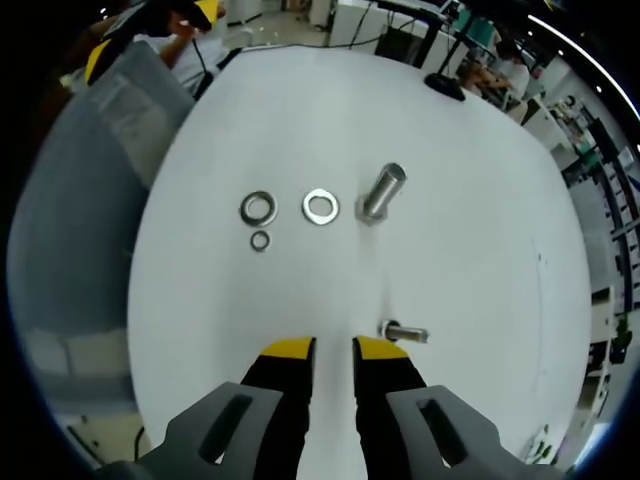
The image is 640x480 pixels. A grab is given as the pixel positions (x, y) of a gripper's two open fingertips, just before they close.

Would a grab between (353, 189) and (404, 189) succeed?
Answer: Yes

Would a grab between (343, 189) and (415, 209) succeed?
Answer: Yes

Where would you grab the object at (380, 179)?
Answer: [[362, 172], [395, 219]]

